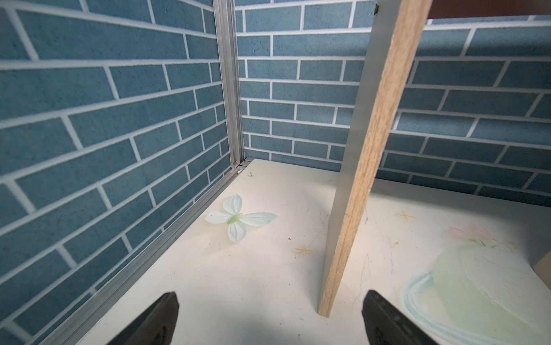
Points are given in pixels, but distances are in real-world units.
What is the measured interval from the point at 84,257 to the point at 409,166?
596 millimetres

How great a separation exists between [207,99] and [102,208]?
277 mm

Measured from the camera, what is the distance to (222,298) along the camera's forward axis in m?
0.221

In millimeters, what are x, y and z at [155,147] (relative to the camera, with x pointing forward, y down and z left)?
(323, -53, 193)

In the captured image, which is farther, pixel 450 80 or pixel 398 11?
pixel 450 80

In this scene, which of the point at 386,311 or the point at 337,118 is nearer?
the point at 386,311

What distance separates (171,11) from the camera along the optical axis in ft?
1.013

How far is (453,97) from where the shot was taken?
0.351 m

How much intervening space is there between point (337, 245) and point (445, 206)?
13.11 inches

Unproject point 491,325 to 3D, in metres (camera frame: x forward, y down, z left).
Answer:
(0.196, 0.137, -0.226)

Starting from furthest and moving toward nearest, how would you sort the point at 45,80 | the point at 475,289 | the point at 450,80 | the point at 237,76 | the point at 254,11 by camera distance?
the point at 237,76
the point at 254,11
the point at 450,80
the point at 475,289
the point at 45,80

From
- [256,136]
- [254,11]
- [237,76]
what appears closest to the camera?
[254,11]

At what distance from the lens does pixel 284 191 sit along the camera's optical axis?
1.281 ft

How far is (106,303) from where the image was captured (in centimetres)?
21.5

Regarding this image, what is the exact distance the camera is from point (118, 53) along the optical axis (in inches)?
9.74

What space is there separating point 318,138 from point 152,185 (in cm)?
36.8

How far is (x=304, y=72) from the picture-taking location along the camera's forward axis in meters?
0.422

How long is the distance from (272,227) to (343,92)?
309 millimetres

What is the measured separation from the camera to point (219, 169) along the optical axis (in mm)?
523

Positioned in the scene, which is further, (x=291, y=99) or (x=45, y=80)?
(x=291, y=99)

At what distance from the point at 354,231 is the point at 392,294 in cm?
14.3

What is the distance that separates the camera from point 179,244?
28.3 cm

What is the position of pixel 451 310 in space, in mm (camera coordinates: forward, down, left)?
(208, 130, -197)
